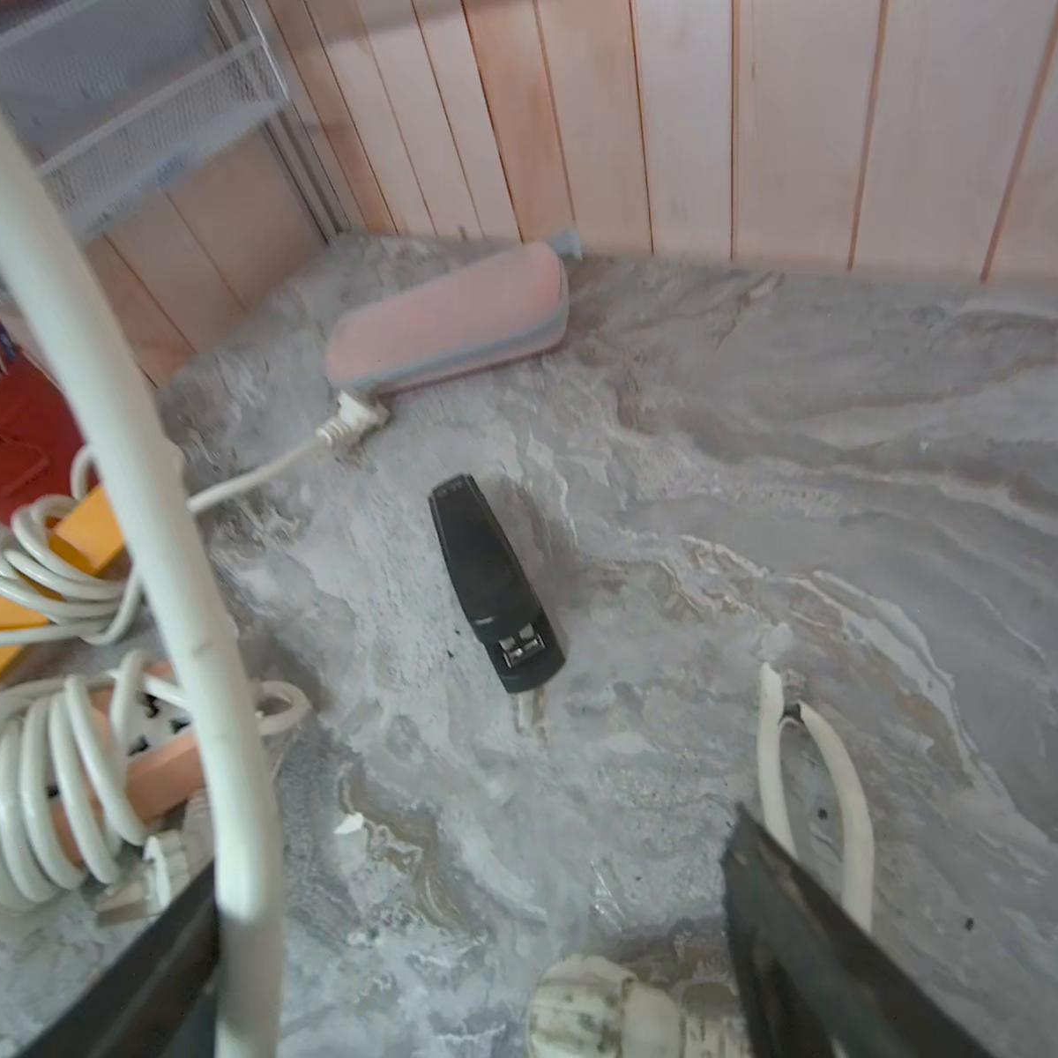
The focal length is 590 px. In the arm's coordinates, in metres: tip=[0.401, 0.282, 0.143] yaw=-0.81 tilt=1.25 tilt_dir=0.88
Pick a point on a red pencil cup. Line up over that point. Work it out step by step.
Red pencil cup: at (4, 450)
Where the gripper would land: (629, 978)
Offset right in the image ≈ -0.356 m
Offset up in the image ≈ 0.263 m
Image right, in the arm's axes = (cos(yaw), sin(yaw)) = (cos(-0.81), sin(-0.81)) = (0.689, -0.724)
Image up, in the arm's axes = (-sin(yaw), cos(yaw)) = (0.724, 0.689)
Move = offset right · image right + offset up · image up = -0.356 · (0.689, -0.724) + 0.263 · (0.724, 0.689) = (-0.055, 0.439) m
Target = tip + move = (0.401, 0.282) + (-0.055, 0.439) = (0.346, 0.721) m
Length of the move = √((-0.055)² + 0.439²) = 0.442 m
Already lined up (within 0.02 m)? 0.442 ≥ 0.02, so no
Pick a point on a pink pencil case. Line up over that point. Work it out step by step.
Pink pencil case: at (480, 317)
Where the gripper would land: (629, 978)
Offset right in the image ≈ -0.047 m
Offset up in the image ≈ 0.322 m
Image right, in the arm's axes = (cos(yaw), sin(yaw)) = (cos(-0.81), sin(-0.81)) = (0.689, -0.724)
Image up, in the arm's axes = (-sin(yaw), cos(yaw)) = (0.724, 0.689)
Move = offset right · image right + offset up · image up = -0.047 · (0.689, -0.724) + 0.322 · (0.724, 0.689) = (0.201, 0.256) m
Target = tip + move = (0.401, 0.282) + (0.201, 0.256) = (0.602, 0.538) m
Length of the move = √(0.201² + 0.256²) = 0.325 m
Already lined up (within 0.02 m)? 0.325 ≥ 0.02, so no
